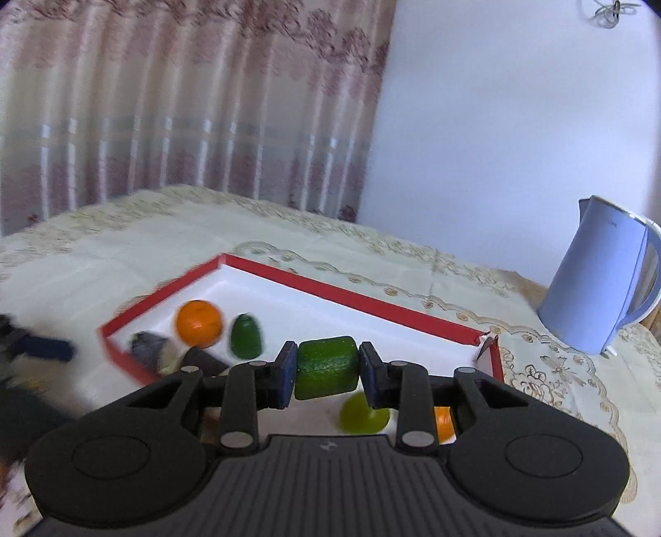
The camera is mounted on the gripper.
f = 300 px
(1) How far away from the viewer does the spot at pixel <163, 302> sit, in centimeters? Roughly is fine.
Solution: approx. 27 cm
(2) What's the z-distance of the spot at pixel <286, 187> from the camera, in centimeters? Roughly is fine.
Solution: approx. 110 cm
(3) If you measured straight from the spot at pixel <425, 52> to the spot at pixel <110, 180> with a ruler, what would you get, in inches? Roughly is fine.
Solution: approx. 48 in
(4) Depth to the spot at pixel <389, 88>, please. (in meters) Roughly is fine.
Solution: approx. 1.12 m
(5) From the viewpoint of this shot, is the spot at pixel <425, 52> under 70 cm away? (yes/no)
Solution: no
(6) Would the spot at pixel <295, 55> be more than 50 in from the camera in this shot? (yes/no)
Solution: no
